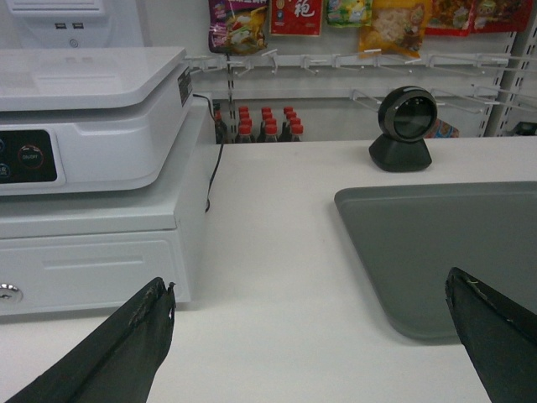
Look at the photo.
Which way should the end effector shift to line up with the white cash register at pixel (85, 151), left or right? left
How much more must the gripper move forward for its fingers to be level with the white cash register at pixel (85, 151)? about 15 cm
